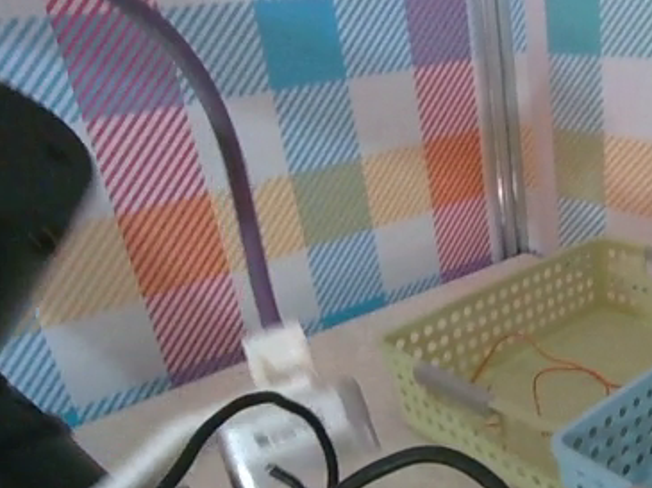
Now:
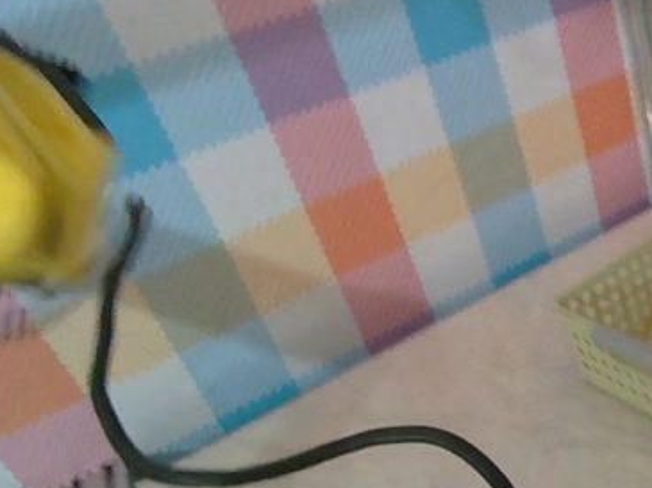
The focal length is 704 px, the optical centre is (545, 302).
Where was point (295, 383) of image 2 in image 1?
[75, 411]
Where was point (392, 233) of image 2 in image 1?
[214, 257]
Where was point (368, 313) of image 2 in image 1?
[176, 340]
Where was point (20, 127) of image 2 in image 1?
out of view
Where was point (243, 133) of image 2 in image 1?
hidden
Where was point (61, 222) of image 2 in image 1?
moved
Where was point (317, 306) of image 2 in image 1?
[115, 327]
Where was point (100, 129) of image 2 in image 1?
moved
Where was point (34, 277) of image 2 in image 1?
moved
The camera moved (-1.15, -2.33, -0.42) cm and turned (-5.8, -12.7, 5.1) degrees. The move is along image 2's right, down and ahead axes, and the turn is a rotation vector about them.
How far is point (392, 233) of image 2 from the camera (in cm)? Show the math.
In image 1: (214, 257)
Lens distortion: small
Without the rotation = (214, 257) rotated by (5.8, 12.7, -5.1) degrees = (381, 212)
Parallax in y = 212 - 233 = -21 px
Pixels from centre = 212 - 302 = -90 px
Depth = (focal length * move down - pixels from centre * move ahead) / parallax = (704 * (-2.33) - (-90) * (-0.42)) / (-21) = (-1640.32 - 37.8) / (-21) = -1678.12 / (-21) = 79.9 cm
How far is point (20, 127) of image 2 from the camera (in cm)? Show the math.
In image 1: out of view, so can't triangulate
Estimated depth: about 13.6 cm
